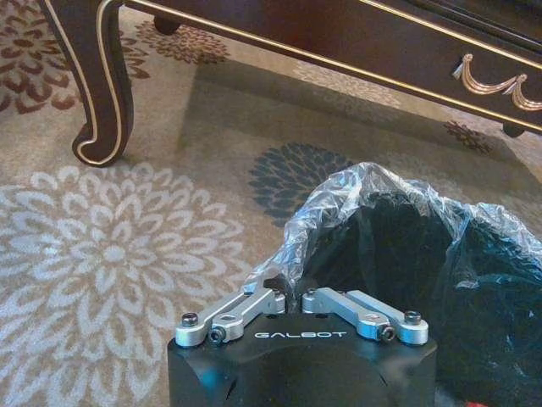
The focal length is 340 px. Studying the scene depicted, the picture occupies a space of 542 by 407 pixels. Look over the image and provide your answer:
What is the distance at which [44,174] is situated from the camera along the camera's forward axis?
593 millimetres

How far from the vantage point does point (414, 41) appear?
0.500 meters

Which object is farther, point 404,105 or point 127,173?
point 404,105

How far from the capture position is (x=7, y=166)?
57.9 cm

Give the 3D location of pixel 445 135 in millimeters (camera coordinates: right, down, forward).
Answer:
(665, -281, 1282)

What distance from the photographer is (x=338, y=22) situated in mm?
475

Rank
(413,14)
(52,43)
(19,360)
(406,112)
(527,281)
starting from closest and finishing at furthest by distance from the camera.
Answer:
(527,281), (19,360), (413,14), (52,43), (406,112)

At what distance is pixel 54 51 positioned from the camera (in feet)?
2.802

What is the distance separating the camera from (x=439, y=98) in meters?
0.571

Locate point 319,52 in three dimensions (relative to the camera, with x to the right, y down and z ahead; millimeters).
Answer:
(71, -236, 504)

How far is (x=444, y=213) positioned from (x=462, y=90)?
407 mm

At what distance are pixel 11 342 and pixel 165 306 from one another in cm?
18.8

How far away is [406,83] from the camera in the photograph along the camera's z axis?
1.800 ft

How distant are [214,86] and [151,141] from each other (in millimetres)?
341

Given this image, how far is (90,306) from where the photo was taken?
0.468m

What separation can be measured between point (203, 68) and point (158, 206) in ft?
1.966

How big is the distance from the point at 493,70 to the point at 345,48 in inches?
9.92

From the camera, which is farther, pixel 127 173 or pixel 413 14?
pixel 127 173

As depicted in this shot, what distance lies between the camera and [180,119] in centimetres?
82.6

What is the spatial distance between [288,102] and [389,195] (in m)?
0.869

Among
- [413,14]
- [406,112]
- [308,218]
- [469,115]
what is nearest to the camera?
[308,218]

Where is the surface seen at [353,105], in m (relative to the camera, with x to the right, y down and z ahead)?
(0.291, -0.369, 1.202)

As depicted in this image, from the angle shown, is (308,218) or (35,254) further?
(35,254)
